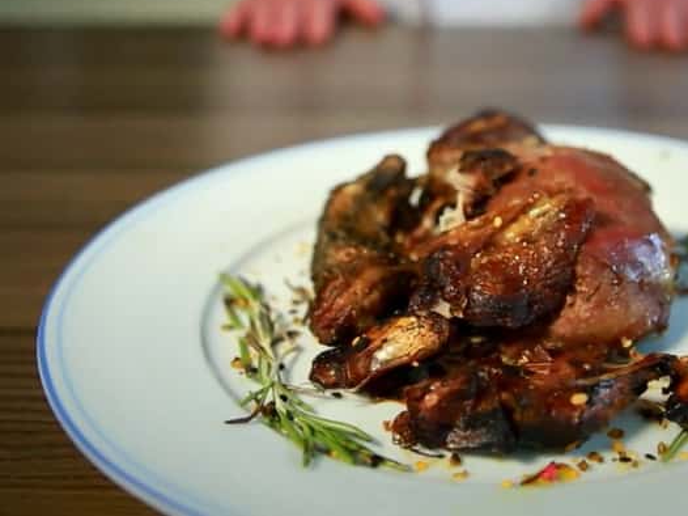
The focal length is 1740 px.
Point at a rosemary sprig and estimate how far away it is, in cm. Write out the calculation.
Pixel: (277, 392)
Opposite edges: (220, 276), (348, 462)
Span in pixels = sqrt((348 - 220)**2 + (462 - 276)**2) = 226 px
Real span ~ 6.6 cm
Distance from the camera = focal length * real span / span in pixels = 1740 * 6.6 / 226 = 50.8 cm
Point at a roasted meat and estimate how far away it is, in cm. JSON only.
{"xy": [498, 292], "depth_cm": 51.0}
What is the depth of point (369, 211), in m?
0.582
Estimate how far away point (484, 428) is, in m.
0.478
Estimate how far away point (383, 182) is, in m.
0.591
